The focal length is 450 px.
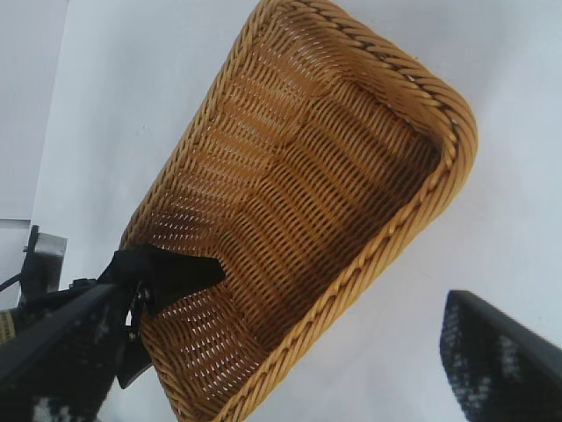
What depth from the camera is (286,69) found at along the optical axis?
0.341m

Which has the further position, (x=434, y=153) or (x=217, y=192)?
(x=217, y=192)

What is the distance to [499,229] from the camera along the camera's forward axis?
11.00 inches

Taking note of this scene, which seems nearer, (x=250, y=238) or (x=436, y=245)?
(x=436, y=245)

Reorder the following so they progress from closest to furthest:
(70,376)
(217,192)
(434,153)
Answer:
(70,376) → (434,153) → (217,192)

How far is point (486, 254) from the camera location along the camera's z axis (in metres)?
0.282

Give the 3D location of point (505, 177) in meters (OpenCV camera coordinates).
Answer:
(0.137, -0.016, 0.280)

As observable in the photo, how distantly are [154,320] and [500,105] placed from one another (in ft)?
0.965

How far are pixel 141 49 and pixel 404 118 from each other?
350 mm

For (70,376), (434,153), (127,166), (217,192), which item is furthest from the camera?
(127,166)

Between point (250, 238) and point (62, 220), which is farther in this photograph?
point (62, 220)

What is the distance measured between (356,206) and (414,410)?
0.142 metres

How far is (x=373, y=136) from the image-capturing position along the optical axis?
12.91 inches

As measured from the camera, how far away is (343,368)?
1.099 ft

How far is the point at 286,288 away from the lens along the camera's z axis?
36.5 centimetres

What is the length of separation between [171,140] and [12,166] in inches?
12.41

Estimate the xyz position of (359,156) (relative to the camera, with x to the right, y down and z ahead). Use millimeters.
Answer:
(56, -34, 334)

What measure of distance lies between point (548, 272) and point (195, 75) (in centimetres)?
36.0

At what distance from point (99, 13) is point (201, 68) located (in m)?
0.232

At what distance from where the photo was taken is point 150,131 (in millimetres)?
505

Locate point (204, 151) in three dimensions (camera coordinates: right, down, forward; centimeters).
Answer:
(-6.2, -3.9, 35.1)

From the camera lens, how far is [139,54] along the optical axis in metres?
0.530

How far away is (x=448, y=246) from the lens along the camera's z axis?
0.296 metres
